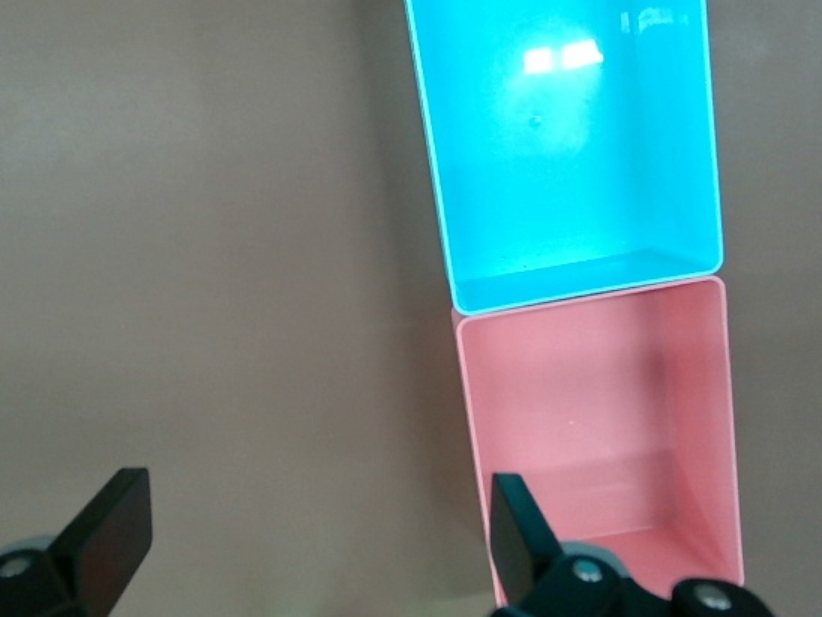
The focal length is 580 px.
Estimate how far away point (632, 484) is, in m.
0.651
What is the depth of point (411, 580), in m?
0.667
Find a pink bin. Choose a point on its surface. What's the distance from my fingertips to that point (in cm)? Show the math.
Where the fingertips would meet: at (325, 485), depth ≈ 16.4 cm
Pink bin: at (597, 395), depth ≈ 63.3 cm
Ahead = object depth - fingertip depth = 63.3 - 16.4 = 46.9 cm
Right of the fingertips ≈ 26.7 cm
Down from the fingertips ≈ 7.3 cm
Straight-line distance = sqrt(ahead^2 + right^2 + down^2) = sqrt(46.9^2 + 26.7^2 + 7.3^2) = 54.5 cm
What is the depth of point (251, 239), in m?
0.601
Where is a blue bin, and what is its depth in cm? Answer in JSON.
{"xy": [558, 23], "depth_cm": 57.0}
